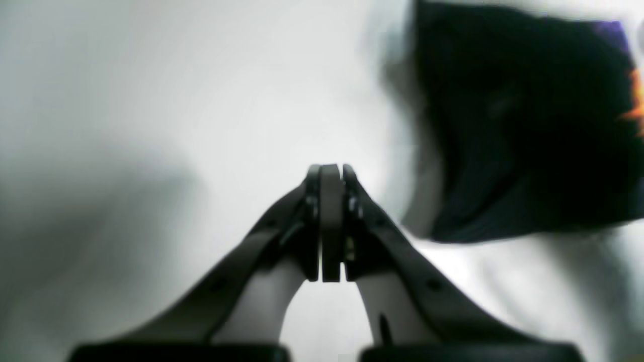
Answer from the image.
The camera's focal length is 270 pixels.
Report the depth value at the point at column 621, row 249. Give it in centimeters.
Roughly 24.1 cm.
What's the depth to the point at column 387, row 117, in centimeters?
Roughly 23.1 cm.
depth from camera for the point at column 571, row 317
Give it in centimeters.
Roughly 22.4 cm.
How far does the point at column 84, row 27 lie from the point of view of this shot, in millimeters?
Roughly 212 mm.
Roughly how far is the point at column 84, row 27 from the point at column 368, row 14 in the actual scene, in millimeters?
Roughly 233 mm.
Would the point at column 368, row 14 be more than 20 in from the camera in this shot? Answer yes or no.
No.
